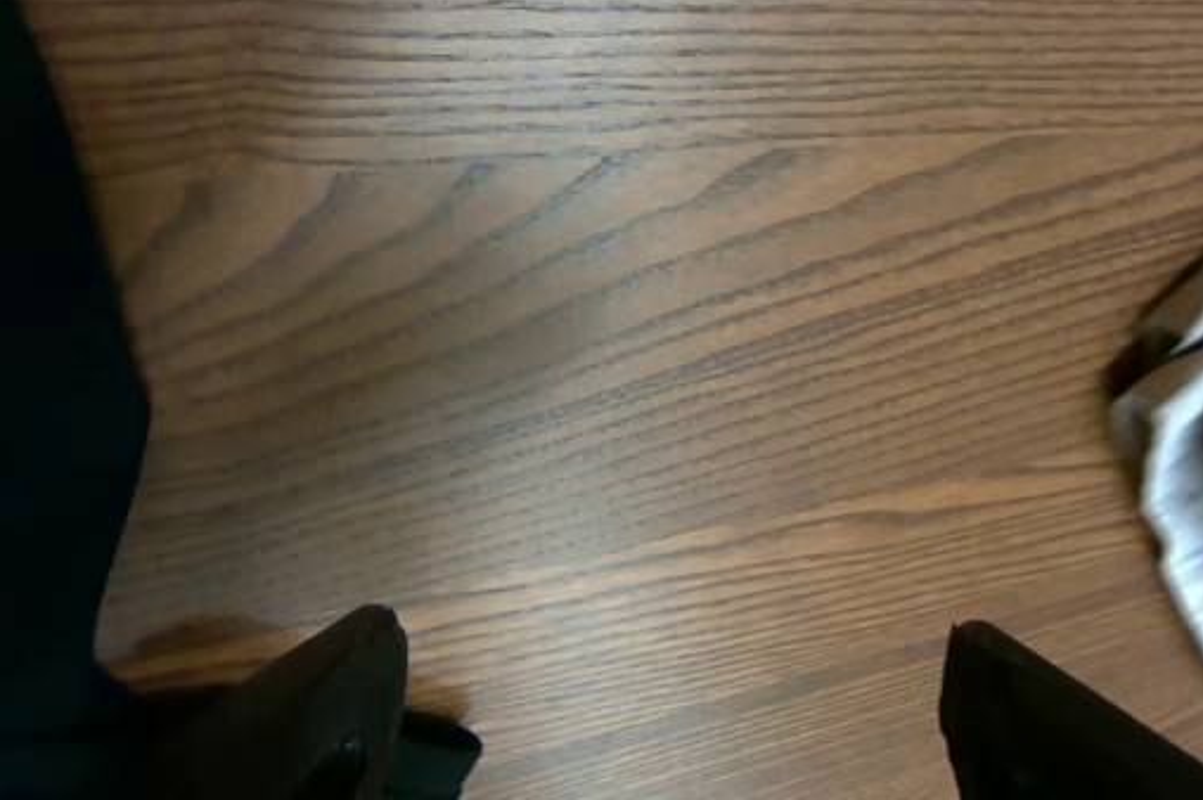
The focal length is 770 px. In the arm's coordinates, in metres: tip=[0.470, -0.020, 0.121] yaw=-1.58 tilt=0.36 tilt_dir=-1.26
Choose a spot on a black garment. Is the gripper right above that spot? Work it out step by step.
Black garment: pixel (22, 330)
Where the gripper would land: (517, 349)
Offset right in the picture ~ -0.105 m
Offset up in the picture ~ 0.018 m
Picture right, in the arm's axes = (cos(yaw), sin(yaw)) = (cos(-1.58), sin(-1.58)) = (-0.009, -1.000)
Picture up, in the arm's axes = (-sin(yaw), cos(yaw)) = (1.000, -0.009)
Move = offset right * picture right + offset up * picture up = -0.105 * (-0.009, -1.000) + 0.018 * (1.000, -0.009) = (0.019, 0.105) m
Target = tip + move = (0.470, -0.020) + (0.019, 0.105) = (0.489, 0.085) m
Distance to move = sqrt(0.019**2 + 0.105**2) = 0.107 m
Lined up (within 0.02 m)? 0.107 >= 0.02, so no
